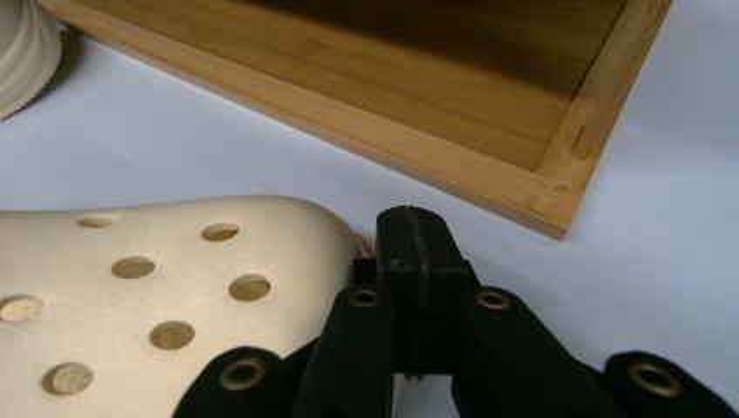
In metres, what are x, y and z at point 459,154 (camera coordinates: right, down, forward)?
(0.040, -0.024, 0.166)

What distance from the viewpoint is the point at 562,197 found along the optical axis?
14.9 cm

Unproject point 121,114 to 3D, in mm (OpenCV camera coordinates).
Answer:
(-151, -58, 230)

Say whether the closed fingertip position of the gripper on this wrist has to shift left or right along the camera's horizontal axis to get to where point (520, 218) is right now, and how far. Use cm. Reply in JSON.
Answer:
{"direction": "right", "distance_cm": 5.2}

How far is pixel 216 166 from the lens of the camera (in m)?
0.195

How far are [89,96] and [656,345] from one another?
323mm

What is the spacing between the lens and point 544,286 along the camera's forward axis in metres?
0.142

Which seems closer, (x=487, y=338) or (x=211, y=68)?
(x=487, y=338)

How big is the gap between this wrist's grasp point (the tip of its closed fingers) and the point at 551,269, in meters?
0.071

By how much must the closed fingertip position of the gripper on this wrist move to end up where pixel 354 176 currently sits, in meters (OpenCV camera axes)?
(-0.015, -0.022, 0.066)

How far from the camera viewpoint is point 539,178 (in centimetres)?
15.4

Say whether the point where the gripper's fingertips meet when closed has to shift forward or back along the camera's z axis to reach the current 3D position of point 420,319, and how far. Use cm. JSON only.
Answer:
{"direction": "back", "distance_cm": 3.6}

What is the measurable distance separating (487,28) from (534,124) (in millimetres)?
74

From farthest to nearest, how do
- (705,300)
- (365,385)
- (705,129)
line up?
(705,129), (705,300), (365,385)

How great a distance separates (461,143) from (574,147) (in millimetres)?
47

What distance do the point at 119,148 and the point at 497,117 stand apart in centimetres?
20.5

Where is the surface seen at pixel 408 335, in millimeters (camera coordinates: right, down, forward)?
(8, 26, 77)

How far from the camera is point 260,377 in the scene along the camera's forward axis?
5.5cm

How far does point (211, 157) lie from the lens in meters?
0.199

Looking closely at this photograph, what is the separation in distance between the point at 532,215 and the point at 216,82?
0.601 feet

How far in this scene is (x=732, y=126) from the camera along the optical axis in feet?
0.534

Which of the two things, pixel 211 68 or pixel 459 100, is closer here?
pixel 459 100

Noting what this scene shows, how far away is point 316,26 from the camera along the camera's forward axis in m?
0.236

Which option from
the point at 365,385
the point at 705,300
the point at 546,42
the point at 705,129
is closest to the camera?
the point at 365,385

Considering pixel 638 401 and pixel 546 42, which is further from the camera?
pixel 546 42

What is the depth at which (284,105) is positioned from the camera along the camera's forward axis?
0.199 metres

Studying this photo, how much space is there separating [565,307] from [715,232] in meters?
0.064
